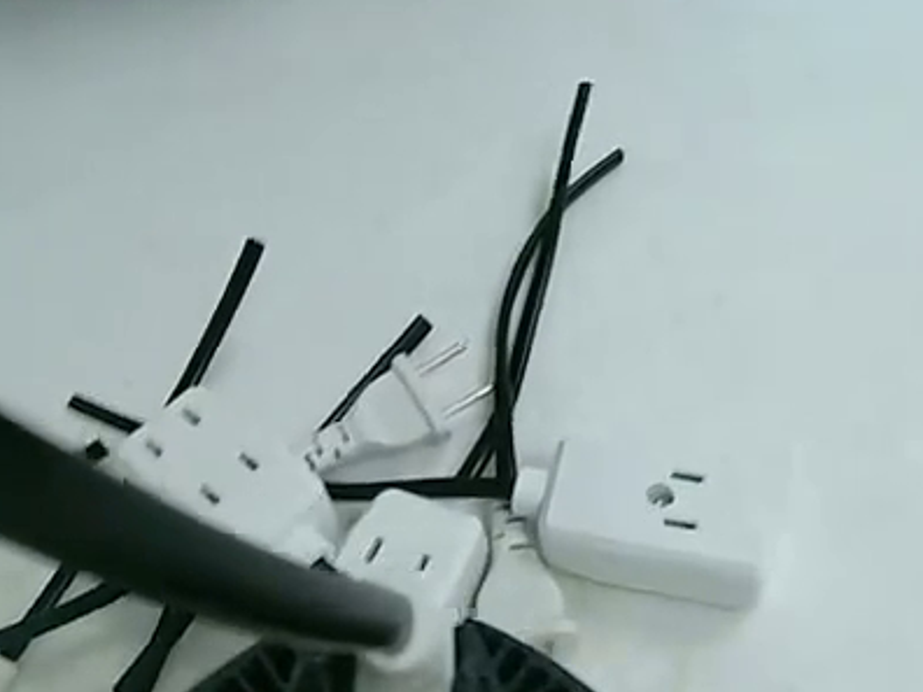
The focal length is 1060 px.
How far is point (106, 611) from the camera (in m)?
0.267
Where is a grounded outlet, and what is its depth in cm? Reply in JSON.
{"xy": [653, 523], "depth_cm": 23.7}
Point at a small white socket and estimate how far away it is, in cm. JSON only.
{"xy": [411, 553], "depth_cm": 23.9}
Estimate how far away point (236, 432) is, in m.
0.254
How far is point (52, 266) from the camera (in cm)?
34.0
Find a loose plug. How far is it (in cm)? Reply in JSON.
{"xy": [388, 408], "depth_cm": 27.3}
